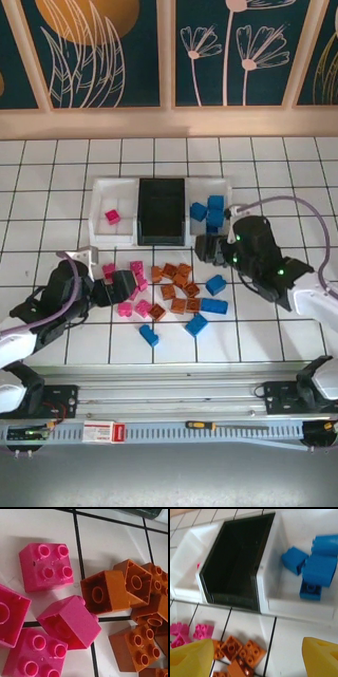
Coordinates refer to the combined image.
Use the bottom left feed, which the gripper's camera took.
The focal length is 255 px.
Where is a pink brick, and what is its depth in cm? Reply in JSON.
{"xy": [38, 659], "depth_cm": 15.7}
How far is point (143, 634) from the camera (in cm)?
21.0
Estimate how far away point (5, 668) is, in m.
0.160
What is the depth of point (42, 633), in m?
0.162
